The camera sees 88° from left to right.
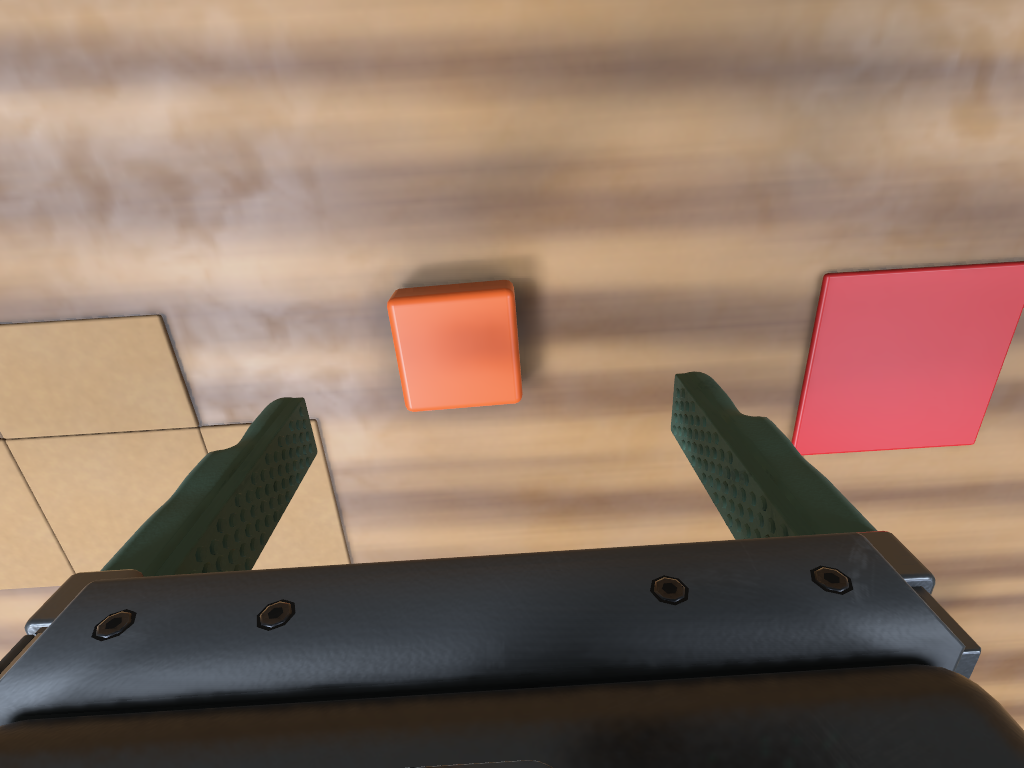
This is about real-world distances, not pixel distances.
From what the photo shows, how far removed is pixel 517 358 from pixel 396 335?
0.06 meters

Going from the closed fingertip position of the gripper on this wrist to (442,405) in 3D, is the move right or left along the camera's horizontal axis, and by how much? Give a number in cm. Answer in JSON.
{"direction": "left", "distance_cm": 2.6}

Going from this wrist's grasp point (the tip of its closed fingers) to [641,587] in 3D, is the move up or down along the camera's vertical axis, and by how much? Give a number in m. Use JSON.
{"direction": "down", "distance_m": 0.017}

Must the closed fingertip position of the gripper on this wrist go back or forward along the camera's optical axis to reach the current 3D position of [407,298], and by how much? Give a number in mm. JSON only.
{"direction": "forward", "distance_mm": 66}

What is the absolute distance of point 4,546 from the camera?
30.1 centimetres

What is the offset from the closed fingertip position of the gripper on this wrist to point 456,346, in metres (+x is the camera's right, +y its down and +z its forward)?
(-0.019, -0.026, 0.073)

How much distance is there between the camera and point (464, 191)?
230 millimetres

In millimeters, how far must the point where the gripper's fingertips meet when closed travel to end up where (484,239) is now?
106

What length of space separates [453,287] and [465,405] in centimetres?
5.5

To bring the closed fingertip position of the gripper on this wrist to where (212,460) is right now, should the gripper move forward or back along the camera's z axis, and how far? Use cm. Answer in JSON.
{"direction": "back", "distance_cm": 3.6}

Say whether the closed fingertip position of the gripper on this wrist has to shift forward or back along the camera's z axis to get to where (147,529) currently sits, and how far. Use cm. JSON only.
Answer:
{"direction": "back", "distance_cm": 5.8}

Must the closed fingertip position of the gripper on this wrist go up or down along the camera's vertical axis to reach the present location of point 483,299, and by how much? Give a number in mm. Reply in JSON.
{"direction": "up", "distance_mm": 45}

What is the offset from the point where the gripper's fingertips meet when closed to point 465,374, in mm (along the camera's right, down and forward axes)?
(-15, -13, 79)

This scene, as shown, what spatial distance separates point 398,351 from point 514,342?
0.171 ft

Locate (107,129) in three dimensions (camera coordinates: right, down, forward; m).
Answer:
(-0.165, -0.104, 0.217)

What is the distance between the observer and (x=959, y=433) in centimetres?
28.4

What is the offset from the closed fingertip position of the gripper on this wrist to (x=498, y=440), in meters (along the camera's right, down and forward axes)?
(-0.001, 0.021, 0.120)

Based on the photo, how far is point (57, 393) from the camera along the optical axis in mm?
262

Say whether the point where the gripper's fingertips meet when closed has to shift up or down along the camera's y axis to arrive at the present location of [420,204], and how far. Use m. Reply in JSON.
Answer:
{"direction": "up", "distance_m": 0.087}

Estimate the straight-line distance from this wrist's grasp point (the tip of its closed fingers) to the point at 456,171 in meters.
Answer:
0.12
